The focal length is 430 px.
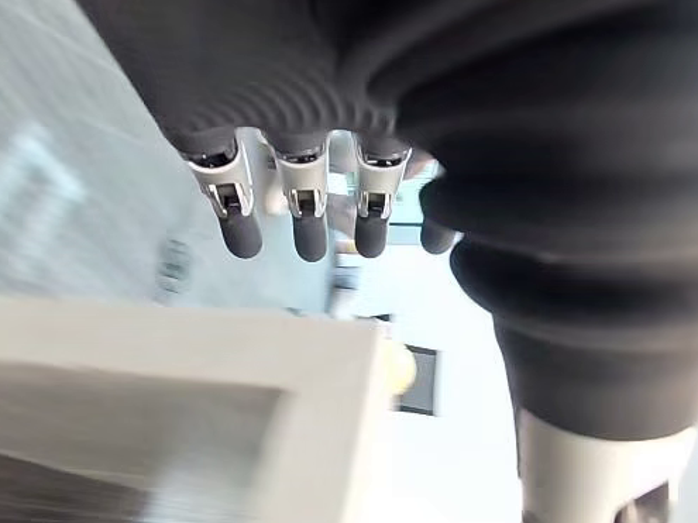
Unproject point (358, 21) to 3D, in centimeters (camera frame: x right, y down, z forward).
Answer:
(0.2, -3.4, 6.4)

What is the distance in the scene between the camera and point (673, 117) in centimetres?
5.4

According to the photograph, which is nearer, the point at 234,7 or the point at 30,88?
the point at 234,7

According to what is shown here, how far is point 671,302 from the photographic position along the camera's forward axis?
5.8 centimetres

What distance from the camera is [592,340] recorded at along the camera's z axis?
2.60 inches

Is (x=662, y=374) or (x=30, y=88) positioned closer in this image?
(x=662, y=374)

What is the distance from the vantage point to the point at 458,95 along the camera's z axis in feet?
0.210

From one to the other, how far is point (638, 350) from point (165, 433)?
0.592 feet

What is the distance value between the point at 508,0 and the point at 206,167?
0.115 meters

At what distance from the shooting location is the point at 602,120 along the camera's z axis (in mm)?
55

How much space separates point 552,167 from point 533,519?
124mm

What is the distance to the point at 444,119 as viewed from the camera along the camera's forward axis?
0.067m

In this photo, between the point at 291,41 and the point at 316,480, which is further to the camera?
the point at 316,480

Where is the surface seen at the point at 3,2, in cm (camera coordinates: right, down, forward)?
(-58.8, -44.0, 80.9)

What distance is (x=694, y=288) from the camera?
0.057 m

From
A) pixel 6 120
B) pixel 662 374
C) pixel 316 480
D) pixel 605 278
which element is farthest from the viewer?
pixel 6 120

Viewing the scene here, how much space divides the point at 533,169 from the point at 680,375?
5.9cm

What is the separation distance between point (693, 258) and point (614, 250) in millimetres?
11

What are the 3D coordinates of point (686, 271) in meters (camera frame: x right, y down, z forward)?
(0.048, 0.001, 0.058)

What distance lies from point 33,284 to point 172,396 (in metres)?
0.969

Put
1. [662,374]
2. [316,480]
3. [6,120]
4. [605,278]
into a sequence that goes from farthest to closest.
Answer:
[6,120] → [316,480] → [662,374] → [605,278]

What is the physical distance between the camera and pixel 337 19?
65mm

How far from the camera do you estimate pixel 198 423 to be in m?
0.167
